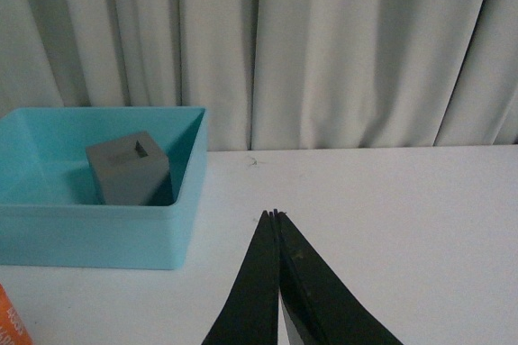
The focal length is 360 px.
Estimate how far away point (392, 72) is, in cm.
56.0
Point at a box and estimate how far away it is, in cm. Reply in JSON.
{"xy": [24, 152], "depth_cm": 59.6}
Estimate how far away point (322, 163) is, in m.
0.607
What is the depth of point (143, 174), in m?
0.465
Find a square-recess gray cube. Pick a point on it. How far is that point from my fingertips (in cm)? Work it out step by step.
Where the fingertips would meet: pixel (258, 219), depth ~ 10.0 cm
Square-recess gray cube: pixel (131, 166), depth ~ 46.0 cm
Forward = object depth - fingertip depth = 46.0 - 10.0 = 36.0 cm
Right of the fingertips ~ -13.5 cm
Down from the fingertips ~ 1.3 cm
Straight-line distance = sqrt(forward**2 + right**2 + down**2) = sqrt(36.0**2 + (-13.5)**2 + 1.3**2) = 38.5 cm
